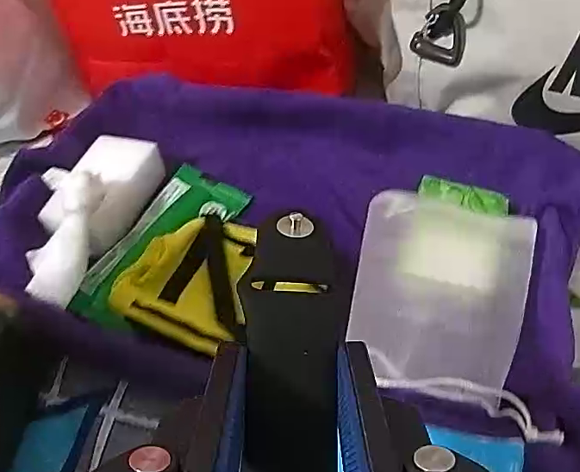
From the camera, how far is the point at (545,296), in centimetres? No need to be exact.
Approx. 24 cm
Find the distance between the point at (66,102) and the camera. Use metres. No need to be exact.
Approx. 0.44 m
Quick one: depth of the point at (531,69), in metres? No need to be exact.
Approx. 0.29 m
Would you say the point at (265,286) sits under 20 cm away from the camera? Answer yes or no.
Yes
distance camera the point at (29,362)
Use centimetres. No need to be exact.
Approx. 26 cm
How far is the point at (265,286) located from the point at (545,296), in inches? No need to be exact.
Approx. 7 in
